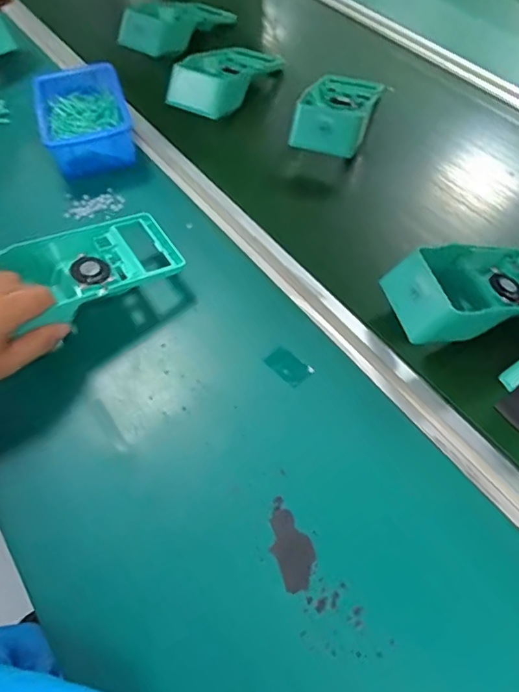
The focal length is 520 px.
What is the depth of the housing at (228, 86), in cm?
68.8
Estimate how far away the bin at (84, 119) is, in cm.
62.1
